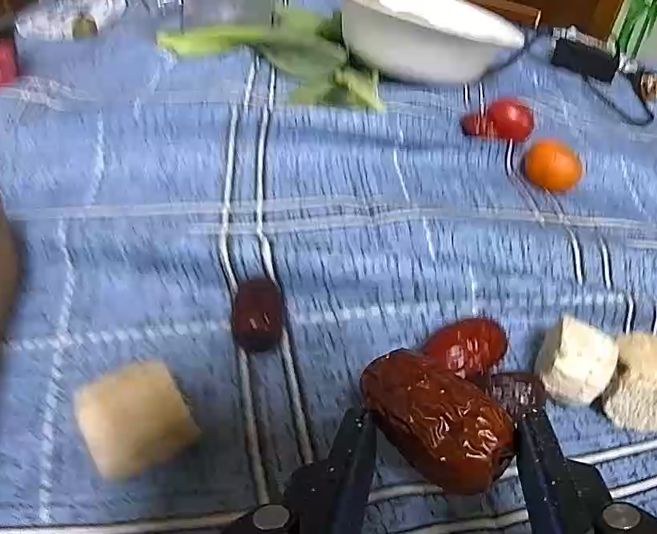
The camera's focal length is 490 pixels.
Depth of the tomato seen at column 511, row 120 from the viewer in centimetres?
roughly 28.0 centimeters
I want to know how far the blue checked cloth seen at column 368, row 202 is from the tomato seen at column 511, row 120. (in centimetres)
roughly 12.3 centimeters
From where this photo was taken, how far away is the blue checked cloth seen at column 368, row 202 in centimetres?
roughly 22.7 centimeters
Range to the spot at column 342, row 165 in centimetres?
roughly 24.8 centimeters
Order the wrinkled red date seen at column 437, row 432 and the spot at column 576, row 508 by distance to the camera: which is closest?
the spot at column 576, row 508
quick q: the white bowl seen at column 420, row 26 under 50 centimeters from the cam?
yes
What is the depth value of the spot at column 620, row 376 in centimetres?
roughly 14.1 centimeters
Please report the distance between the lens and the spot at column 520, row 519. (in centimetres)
roughly 12.4 centimeters
